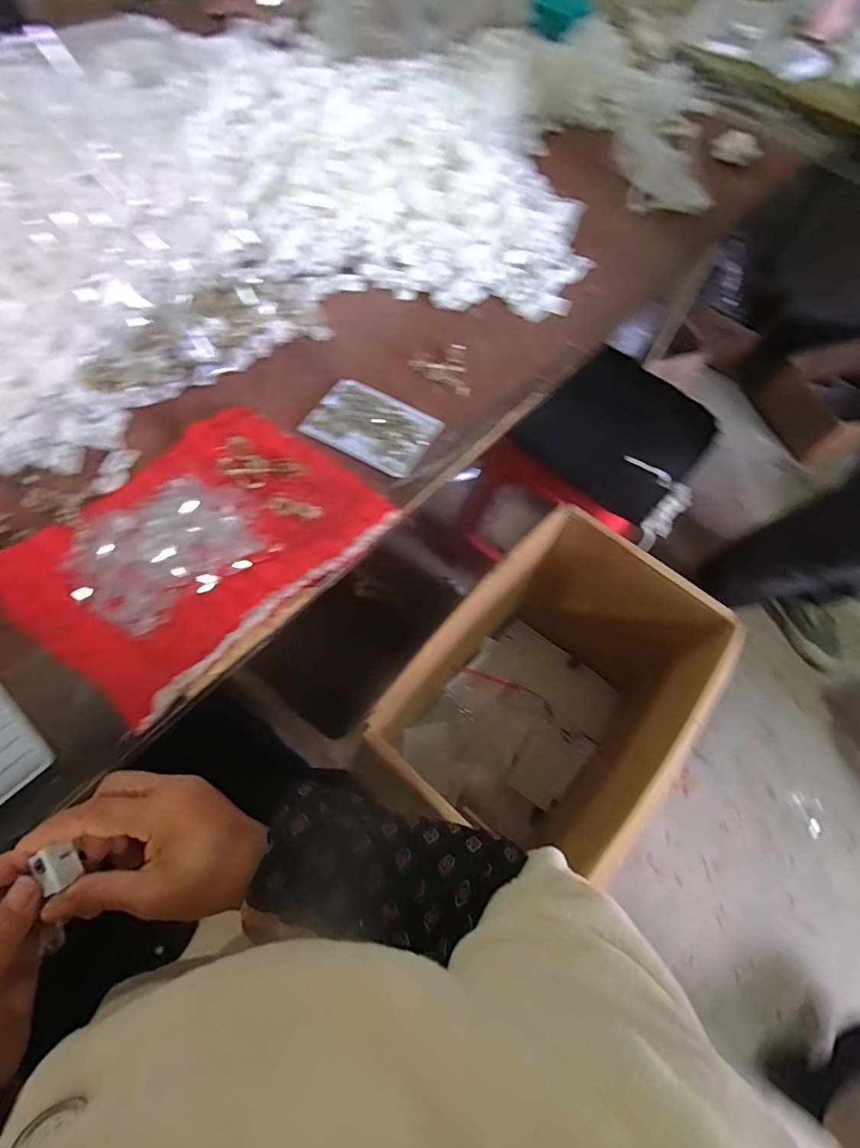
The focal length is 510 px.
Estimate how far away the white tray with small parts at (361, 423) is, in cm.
58.7
